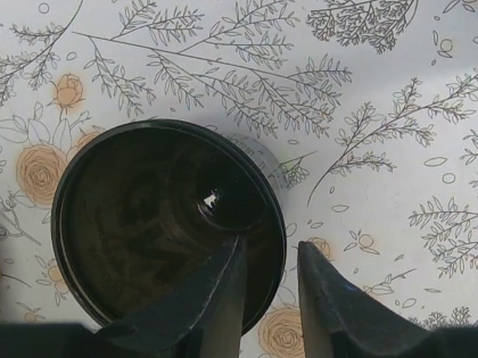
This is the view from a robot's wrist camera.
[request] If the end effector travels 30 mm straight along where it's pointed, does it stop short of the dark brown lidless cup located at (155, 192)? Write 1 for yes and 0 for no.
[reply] 1
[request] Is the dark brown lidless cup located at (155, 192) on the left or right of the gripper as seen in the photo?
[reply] left
